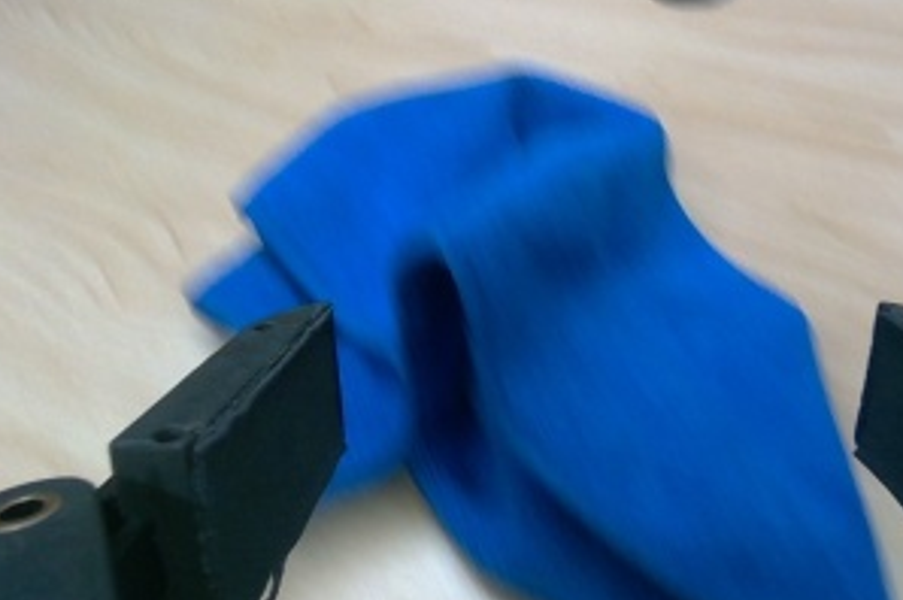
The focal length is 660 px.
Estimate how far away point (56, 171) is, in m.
0.27
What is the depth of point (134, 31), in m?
0.35
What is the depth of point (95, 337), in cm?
21.2
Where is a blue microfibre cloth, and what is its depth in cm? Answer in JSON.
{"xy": [583, 380], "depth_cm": 17.3}
